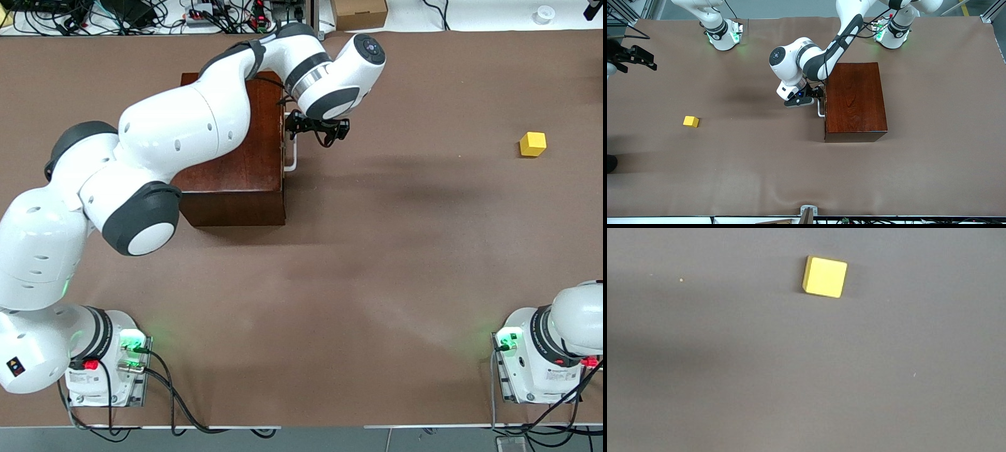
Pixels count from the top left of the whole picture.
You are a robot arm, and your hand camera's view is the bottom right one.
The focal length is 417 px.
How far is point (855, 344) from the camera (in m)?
0.643
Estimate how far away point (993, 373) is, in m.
0.651
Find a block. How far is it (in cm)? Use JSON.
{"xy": [824, 275], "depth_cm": 57.9}
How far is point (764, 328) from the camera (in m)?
0.640
